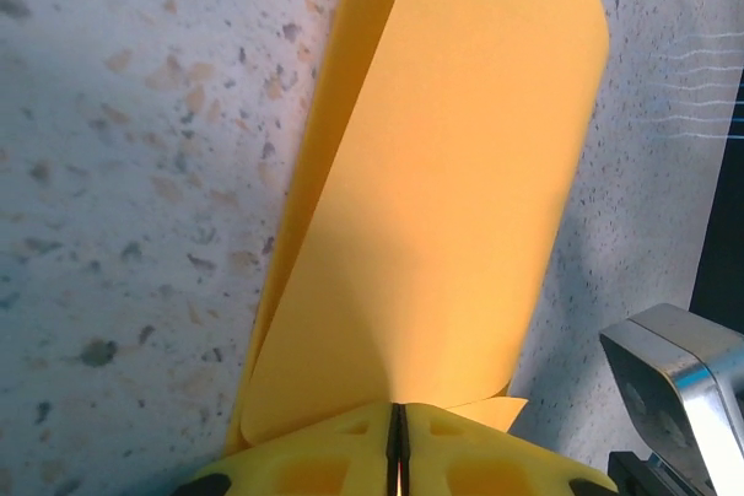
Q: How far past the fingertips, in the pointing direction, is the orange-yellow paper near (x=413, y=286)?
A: ~12 millimetres
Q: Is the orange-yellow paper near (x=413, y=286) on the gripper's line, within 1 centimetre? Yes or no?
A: No
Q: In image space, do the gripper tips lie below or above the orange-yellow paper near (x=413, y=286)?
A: Below
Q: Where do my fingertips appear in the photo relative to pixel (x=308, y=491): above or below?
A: Above
